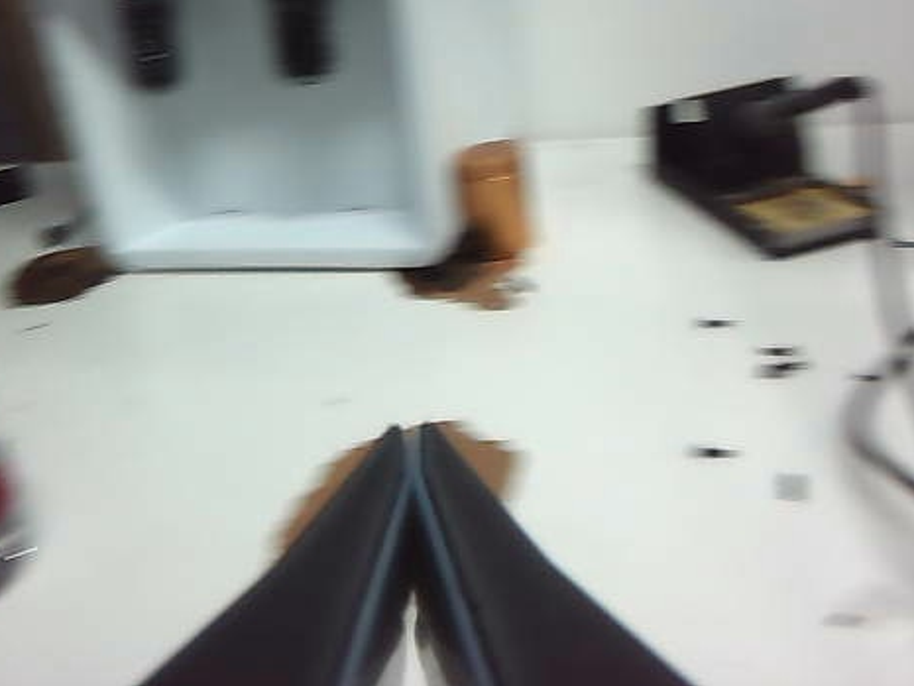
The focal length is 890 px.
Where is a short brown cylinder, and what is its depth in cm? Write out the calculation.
Location: (490, 168)
Opposite edges: (486, 142), (499, 259)
Size in the image = sqrt((499 - 486)^2 + (259 - 142)^2) = 118 px
Real size: about 7.5 cm
Distance from the camera = focal length * real size / size in the image = 890 * 7.5 / 118 = 56.6 cm
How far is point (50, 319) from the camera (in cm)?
58.7
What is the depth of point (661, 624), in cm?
30.3
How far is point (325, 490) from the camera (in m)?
0.388
